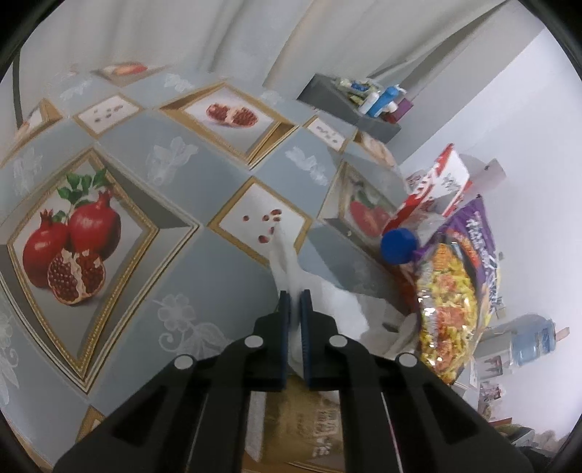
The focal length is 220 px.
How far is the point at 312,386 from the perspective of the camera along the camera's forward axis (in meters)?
0.065

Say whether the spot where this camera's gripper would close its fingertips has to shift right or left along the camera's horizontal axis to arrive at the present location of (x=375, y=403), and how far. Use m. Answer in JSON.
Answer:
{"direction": "right", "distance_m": 0.024}

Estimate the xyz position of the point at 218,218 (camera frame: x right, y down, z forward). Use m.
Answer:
(-0.052, -0.016, 0.158)

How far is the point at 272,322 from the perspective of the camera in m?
0.095

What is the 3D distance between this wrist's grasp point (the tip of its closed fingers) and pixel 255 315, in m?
0.026

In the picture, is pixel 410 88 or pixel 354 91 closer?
pixel 354 91

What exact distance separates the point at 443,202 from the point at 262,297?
0.802 ft

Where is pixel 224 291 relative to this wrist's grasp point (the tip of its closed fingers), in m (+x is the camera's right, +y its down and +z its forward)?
(-0.041, -0.003, 0.005)

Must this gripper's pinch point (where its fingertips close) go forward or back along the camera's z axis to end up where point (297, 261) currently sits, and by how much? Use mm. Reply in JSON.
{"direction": "forward", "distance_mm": 41}

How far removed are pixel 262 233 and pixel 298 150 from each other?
0.436ft

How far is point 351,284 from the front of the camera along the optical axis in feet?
0.618

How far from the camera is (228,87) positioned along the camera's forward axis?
0.262m

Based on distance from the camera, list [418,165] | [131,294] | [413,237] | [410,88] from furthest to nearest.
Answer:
[418,165] > [410,88] > [413,237] > [131,294]

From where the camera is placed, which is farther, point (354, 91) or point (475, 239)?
point (354, 91)

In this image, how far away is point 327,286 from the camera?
0.174m

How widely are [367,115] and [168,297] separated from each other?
95.4cm

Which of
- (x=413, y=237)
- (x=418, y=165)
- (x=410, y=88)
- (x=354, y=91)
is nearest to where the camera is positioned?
(x=413, y=237)

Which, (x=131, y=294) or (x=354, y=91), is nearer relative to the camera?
(x=131, y=294)

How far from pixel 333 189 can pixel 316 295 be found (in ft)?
0.424

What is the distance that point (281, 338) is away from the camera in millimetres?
84

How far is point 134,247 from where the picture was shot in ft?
0.385

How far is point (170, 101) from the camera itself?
0.196 meters

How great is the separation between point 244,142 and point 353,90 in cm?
83.8

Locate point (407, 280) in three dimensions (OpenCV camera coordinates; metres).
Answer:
(0.119, 0.040, 0.203)

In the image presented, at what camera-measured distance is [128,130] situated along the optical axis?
151 millimetres

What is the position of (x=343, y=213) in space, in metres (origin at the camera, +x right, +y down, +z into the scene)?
(0.056, -0.029, 0.231)

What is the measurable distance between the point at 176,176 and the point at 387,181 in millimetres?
314
